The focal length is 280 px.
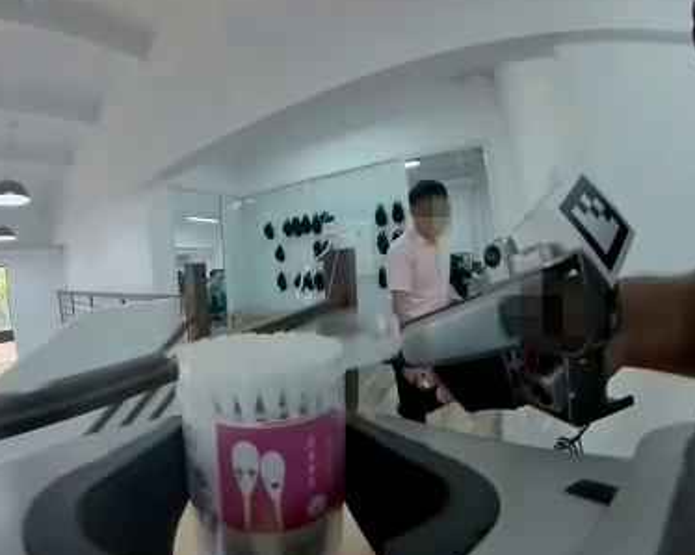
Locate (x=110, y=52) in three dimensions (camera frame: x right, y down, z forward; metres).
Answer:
(-2.263, -2.473, 1.762)

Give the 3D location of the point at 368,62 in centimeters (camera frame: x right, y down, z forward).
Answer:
(17.1, -108.8, 127.3)

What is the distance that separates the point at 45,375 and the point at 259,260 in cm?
317.3

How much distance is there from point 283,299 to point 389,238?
1.69m

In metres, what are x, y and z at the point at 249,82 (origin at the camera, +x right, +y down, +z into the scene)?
(-0.560, -1.297, 1.548)

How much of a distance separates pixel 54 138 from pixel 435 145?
5281mm

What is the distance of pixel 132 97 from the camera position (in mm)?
2132

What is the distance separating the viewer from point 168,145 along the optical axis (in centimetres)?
192.2

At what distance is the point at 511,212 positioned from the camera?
2798mm

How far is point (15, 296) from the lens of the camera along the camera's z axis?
332.4cm

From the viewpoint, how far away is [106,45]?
1569 millimetres

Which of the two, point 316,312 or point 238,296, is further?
point 238,296

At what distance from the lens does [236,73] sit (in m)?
1.57

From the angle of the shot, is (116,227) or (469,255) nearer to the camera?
(116,227)

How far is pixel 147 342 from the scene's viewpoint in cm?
175.5

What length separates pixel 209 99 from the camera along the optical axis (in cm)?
169.4

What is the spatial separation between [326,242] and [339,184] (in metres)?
0.75

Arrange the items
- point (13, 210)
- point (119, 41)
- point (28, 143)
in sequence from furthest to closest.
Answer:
1. point (13, 210)
2. point (28, 143)
3. point (119, 41)

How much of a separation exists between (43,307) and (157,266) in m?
4.83

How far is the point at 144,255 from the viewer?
2641 millimetres

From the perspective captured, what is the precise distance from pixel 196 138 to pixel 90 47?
1.89 meters

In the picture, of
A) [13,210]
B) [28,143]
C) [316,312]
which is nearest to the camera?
[316,312]

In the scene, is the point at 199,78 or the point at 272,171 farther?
the point at 272,171
